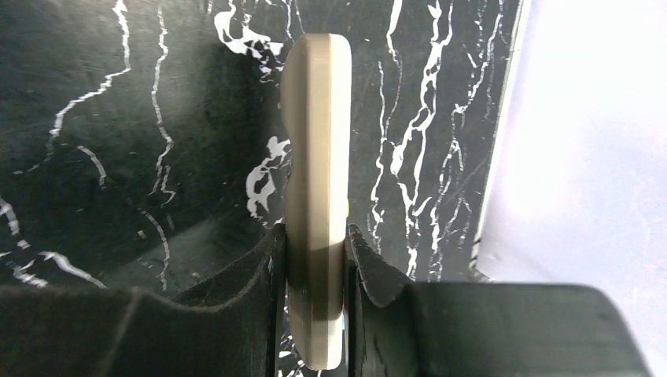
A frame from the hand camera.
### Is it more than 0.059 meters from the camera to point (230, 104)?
yes

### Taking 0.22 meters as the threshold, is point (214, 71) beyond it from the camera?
no

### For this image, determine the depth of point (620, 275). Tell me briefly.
Approximately 0.349 meters.

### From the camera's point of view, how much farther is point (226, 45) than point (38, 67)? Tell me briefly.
0.033 meters, approximately.

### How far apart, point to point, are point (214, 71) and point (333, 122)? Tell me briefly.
Roughly 0.065 meters in a straight line.

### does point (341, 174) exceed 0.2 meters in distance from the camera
no

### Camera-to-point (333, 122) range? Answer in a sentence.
It's roughly 0.104 meters from the lens.

